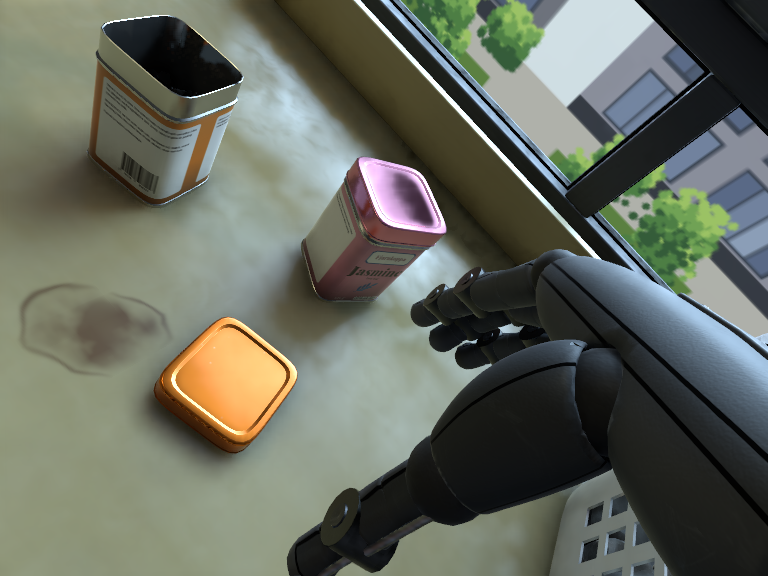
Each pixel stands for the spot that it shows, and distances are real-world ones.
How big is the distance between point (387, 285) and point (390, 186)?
10.1 cm

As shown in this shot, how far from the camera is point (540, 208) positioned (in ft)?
1.919

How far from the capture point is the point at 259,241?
1.333 feet

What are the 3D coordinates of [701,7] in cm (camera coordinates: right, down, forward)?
(36.2, -32.0, 49.8)

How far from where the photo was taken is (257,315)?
36.4 cm

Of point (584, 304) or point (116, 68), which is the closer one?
point (584, 304)

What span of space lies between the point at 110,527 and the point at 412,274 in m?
0.350

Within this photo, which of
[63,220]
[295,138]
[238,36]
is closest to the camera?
[63,220]

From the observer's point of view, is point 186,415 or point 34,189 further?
point 34,189

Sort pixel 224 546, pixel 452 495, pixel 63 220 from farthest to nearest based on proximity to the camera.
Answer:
pixel 63 220
pixel 224 546
pixel 452 495

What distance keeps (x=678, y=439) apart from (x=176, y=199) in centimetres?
40.1

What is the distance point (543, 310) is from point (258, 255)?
334mm

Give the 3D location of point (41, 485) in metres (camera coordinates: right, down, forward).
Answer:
(-0.186, 0.107, 0.237)

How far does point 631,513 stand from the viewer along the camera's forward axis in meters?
0.343

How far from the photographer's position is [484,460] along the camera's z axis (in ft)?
0.263

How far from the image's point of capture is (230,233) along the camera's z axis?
0.393m

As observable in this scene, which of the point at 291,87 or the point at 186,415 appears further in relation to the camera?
the point at 291,87

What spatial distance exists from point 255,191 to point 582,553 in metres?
0.440

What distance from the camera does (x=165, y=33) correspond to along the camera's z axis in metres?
0.336

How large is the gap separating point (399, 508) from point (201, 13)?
0.644 meters

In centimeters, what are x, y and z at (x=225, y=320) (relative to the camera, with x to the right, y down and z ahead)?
(-11.8, 2.4, 32.6)

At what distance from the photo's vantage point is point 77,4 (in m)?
0.442

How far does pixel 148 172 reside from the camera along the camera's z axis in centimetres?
33.7
